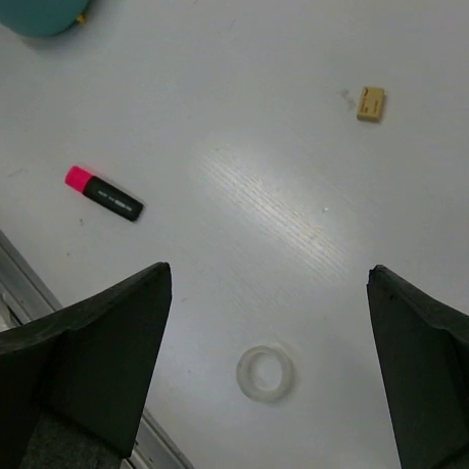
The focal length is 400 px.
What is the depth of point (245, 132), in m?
0.446
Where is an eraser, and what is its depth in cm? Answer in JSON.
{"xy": [369, 103], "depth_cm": 40.7}
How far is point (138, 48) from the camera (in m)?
0.503
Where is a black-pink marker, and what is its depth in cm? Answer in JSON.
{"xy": [104, 192], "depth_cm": 45.7}
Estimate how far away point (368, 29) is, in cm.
43.5
